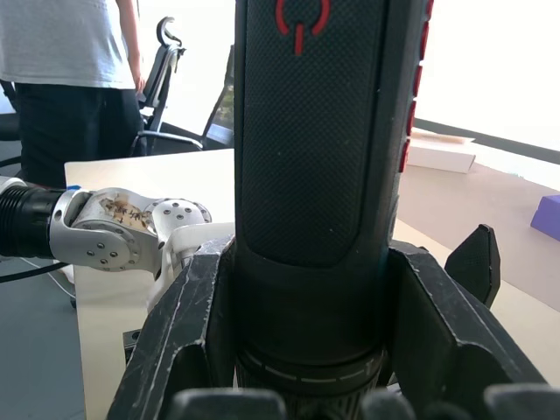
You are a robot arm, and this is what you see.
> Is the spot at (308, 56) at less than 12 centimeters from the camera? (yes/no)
yes
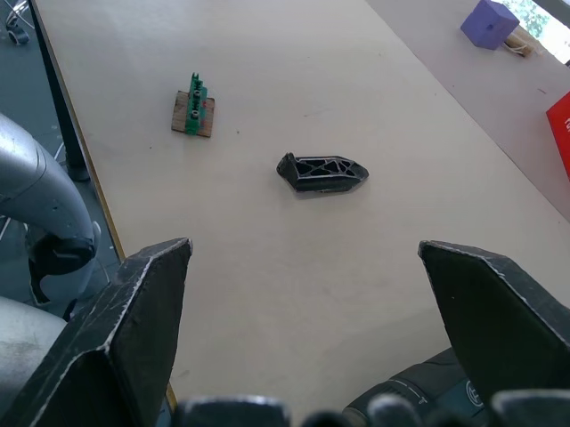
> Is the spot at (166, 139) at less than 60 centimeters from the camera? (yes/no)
yes
